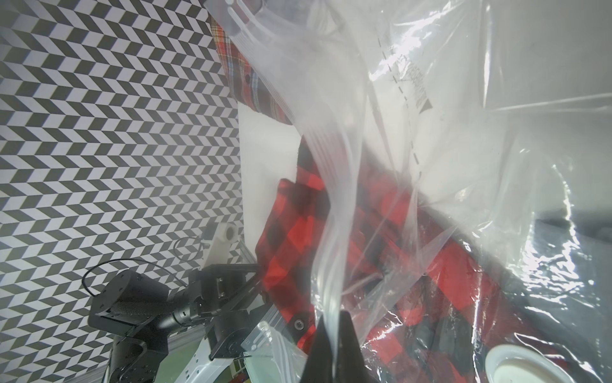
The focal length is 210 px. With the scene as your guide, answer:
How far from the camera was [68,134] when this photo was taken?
42.0 cm

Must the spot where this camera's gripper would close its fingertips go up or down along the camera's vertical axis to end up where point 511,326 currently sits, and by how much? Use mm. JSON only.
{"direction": "down", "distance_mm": 39}

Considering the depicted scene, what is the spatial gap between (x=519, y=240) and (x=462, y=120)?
9.3 cm

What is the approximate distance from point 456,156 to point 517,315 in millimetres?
119

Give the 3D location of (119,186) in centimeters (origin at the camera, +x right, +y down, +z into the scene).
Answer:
(-44.7, -1.9, 49.8)

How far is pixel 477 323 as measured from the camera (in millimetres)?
177

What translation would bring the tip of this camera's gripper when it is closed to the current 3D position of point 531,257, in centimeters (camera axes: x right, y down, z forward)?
(14.9, -1.1, 5.5)

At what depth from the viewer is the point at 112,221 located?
1.673ft

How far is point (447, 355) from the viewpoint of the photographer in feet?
0.649

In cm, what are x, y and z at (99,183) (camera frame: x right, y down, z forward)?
(-46.7, -2.4, 47.2)

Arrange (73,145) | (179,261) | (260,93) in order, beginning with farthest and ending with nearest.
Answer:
1. (179,261)
2. (73,145)
3. (260,93)

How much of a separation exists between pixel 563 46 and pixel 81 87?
66.2cm

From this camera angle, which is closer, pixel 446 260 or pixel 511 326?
pixel 511 326

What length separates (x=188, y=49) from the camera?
0.498m

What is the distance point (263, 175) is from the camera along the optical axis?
1.722 ft

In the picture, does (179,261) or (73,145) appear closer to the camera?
(73,145)

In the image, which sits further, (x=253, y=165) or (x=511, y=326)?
(x=253, y=165)

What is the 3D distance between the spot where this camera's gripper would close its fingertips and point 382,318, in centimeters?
17.5

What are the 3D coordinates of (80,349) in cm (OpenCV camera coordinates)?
(-60.2, 37.2, 55.7)

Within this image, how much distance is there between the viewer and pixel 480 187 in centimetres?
17.4

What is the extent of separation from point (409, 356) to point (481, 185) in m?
0.178

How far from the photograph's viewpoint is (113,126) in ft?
1.506

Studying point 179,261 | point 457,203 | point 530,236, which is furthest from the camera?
point 179,261

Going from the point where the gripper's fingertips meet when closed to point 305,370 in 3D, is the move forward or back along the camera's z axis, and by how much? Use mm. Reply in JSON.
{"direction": "back", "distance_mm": 34}

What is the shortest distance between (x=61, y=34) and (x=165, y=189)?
0.314 meters

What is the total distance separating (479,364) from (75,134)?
70.1cm

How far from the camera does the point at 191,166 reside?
586 mm
